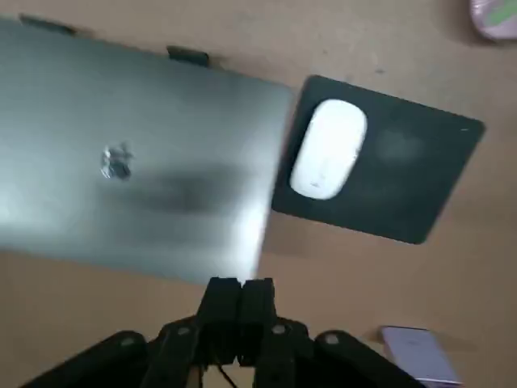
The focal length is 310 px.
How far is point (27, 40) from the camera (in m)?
0.28
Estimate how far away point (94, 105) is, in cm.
29.3
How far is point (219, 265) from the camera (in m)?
0.32
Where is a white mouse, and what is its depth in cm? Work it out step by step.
Position in the image: (334, 137)
Endpoints: (312, 197), (347, 103)
Size in the image = √((347 − 312)² + (197 − 103)²) = 100 px
Real size ≈ 10.9 cm
Distance = focal length × real size / size in the image = 310 × 10.9 / 100 = 33.8 cm
